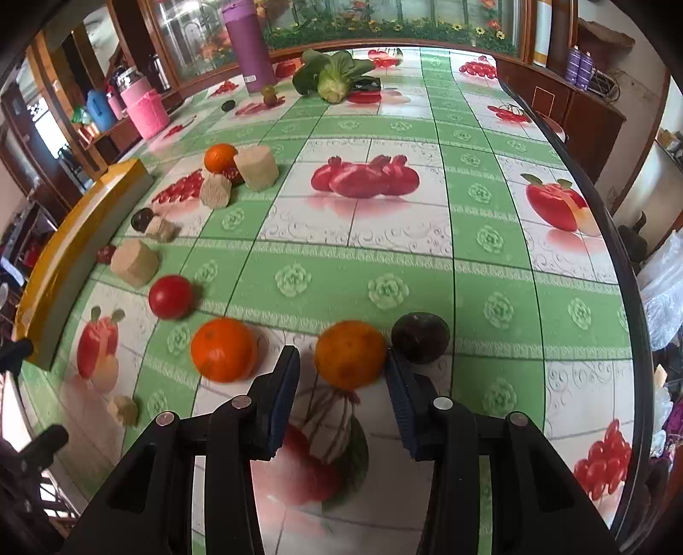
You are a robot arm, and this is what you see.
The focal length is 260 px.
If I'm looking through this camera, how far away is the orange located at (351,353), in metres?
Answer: Approx. 0.103 metres.
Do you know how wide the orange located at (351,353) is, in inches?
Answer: Approx. 1.2 inches.
